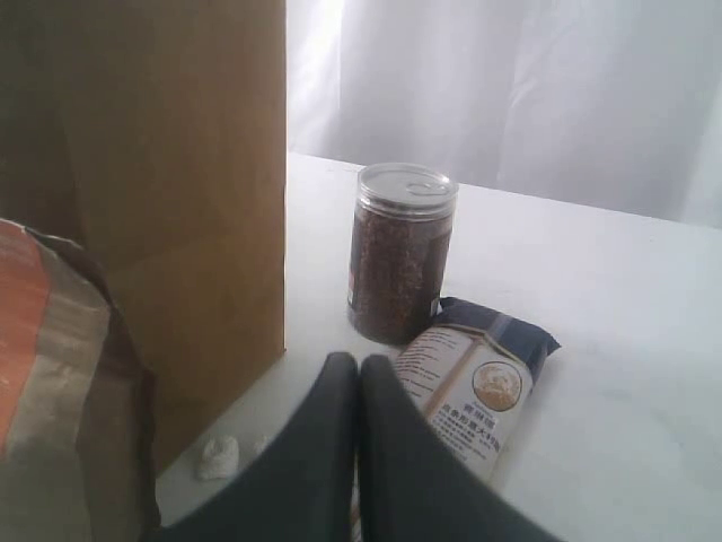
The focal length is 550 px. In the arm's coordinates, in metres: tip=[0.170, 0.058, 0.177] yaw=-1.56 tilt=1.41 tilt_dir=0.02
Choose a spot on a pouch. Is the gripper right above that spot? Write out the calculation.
Pouch: pixel (56, 395)
Where the gripper would land: below the image
Offset right in the image ≈ -0.103 m
Offset up in the image ≈ 0.057 m
Image right, in the arm's axes = (cos(yaw), sin(yaw)) = (cos(-1.56), sin(-1.56)) = (0.011, -1.000)
Image up, in the arm's axes = (-sin(yaw), cos(yaw)) = (1.000, 0.011)
Move = offset right × image right + offset up × image up = -0.103 × (0.011, -1.000) + 0.057 × (1.000, 0.011) = (0.056, 0.104) m
Goal = tip + move = (0.170, 0.058) + (0.056, 0.104) = (0.226, 0.162) m
Distance to move = √(0.056² + 0.104²) = 0.118 m
Lined up (within 0.02 m)? 0.118 ≥ 0.02, so no
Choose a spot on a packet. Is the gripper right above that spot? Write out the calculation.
Packet: pixel (474, 385)
Where the gripper would land: below the image
Offset right in the image ≈ 0.077 m
Offset up in the image ≈ 0.173 m
Image right, in the arm's axes = (cos(yaw), sin(yaw)) = (cos(-1.56), sin(-1.56)) = (0.011, -1.000)
Image up, in the arm's axes = (-sin(yaw), cos(yaw)) = (1.000, 0.011)
Move = offset right × image right + offset up × image up = 0.077 × (0.011, -1.000) + 0.173 × (1.000, 0.011) = (0.174, -0.075) m
Goal = tip + move = (0.170, 0.058) + (0.174, -0.075) = (0.344, -0.017) m
Distance to move = √(0.174² + (-0.075)²) = 0.189 m
Lined up (within 0.02 m)? 0.189 ≥ 0.02, so no
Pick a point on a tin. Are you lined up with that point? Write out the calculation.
Tin: pixel (401, 254)
Where the gripper would land: below the image
Offset right in the image ≈ 0.034 m
Offset up in the image ≈ 0.253 m
Image right, in the arm's axes = (cos(yaw), sin(yaw)) = (cos(-1.56), sin(-1.56)) = (0.011, -1.000)
Image up, in the arm's axes = (-sin(yaw), cos(yaw)) = (1.000, 0.011)
Move = offset right × image right + offset up × image up = 0.034 × (0.011, -1.000) + 0.253 × (1.000, 0.011) = (0.253, -0.031) m
Goal = tip + move = (0.170, 0.058) + (0.253, -0.031) = (0.423, 0.027) m
Distance to move = √(0.253² + (-0.031)²) = 0.255 m
Lined up (within 0.02 m)? 0.255 ≥ 0.02, so no
